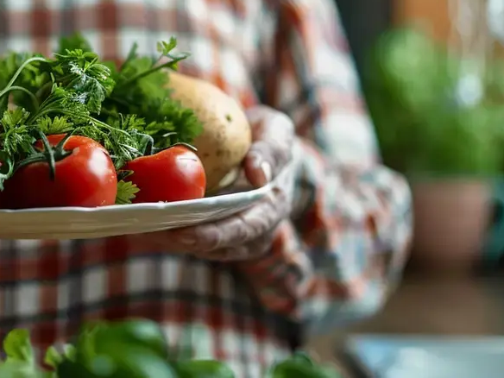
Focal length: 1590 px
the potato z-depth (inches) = 39.1
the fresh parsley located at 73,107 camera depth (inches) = 36.0
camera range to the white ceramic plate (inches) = 32.8
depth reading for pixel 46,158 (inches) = 34.5
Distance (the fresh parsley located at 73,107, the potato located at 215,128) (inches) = 4.8
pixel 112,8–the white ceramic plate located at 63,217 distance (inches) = 20.5
